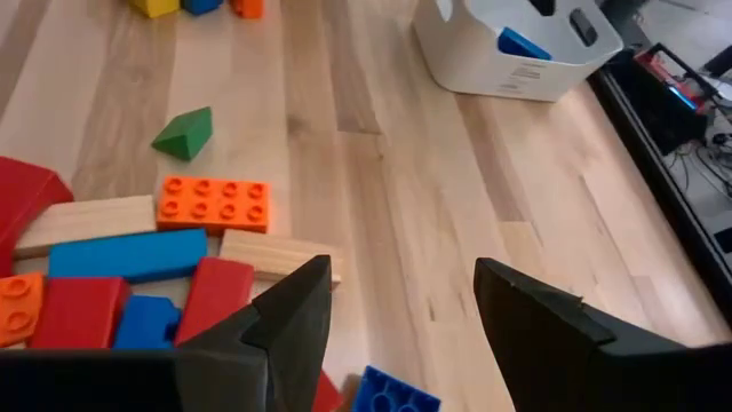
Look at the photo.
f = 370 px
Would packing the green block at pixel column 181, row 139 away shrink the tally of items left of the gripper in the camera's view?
yes
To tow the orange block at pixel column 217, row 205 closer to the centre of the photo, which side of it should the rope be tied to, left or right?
right
